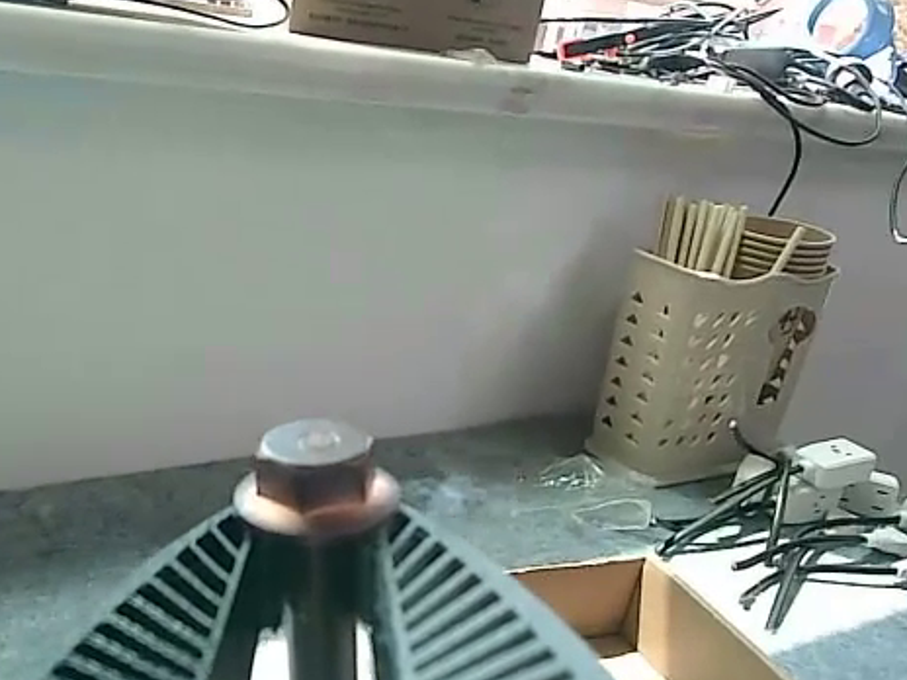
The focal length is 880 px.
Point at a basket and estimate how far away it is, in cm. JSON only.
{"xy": [710, 348], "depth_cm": 60.0}
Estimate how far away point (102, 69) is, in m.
0.432
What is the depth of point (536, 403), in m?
0.709
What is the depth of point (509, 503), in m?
0.584
